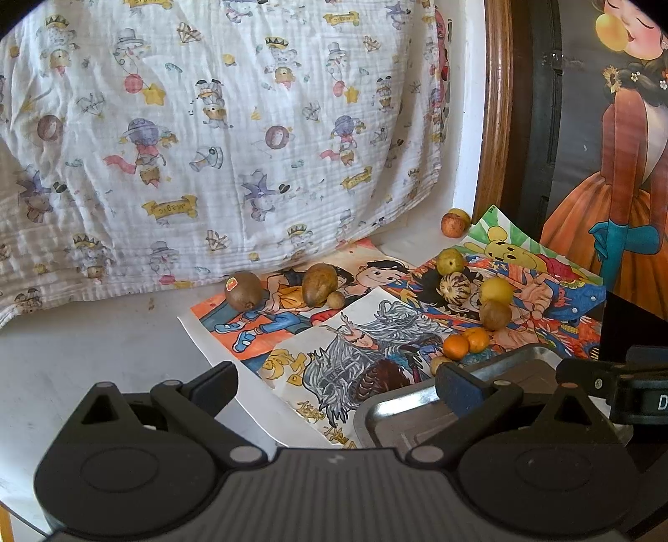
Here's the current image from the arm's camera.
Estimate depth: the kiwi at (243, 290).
approximately 41.6 cm
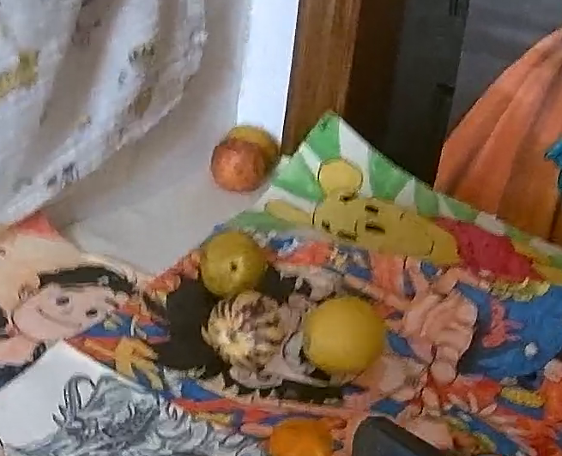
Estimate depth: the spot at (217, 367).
approximately 43.4 cm
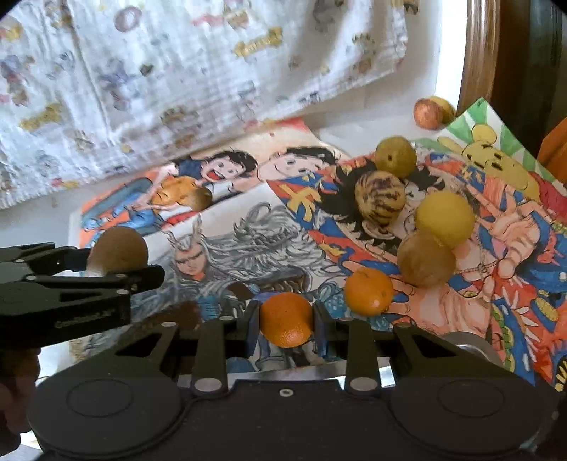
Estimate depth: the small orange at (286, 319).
approximately 12.4 cm
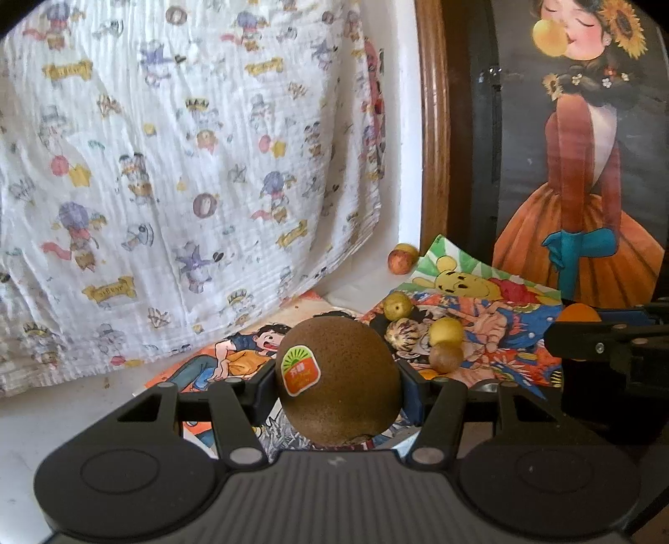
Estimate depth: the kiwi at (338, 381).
approximately 11.3 cm
